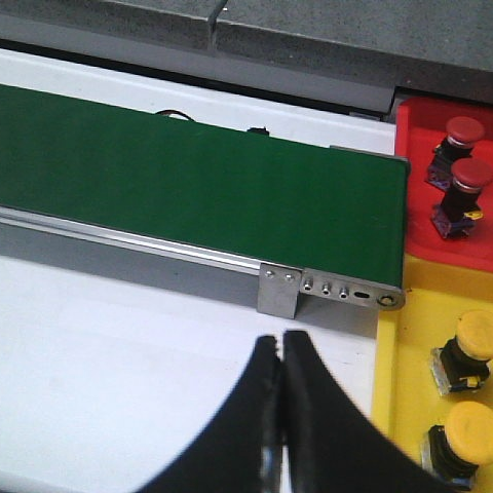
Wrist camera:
Question: Would the test x > width / 2 evaluate to true for the red button near <463, 128>?
Answer: Yes

Question: If the hand sits mid-frame, which side of it, left or right, has less room to spare because of the red button near <463, 128>?
Answer: Right

Question: For which would a laser rangefinder at the camera measure a longer light flight time: the yellow button near <476, 431> or the red button near <463, 128>?
Answer: The red button

Question: From the wrist camera's view, if the gripper slides right, is it moving toward or away from the yellow button near <476, 431>?
Answer: Toward

Question: Someone ordered these by distance from the lens, farthest first: the yellow button near <476, 431>, then the red button near <463, 128>. Is that wrong or correct?
Answer: Wrong

